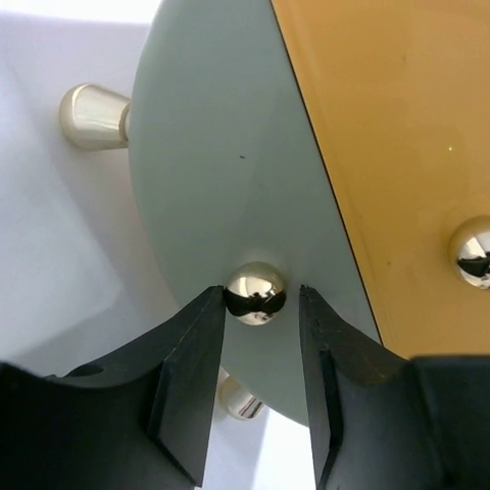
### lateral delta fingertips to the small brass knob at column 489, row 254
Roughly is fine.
7 centimetres to the right, roughly.

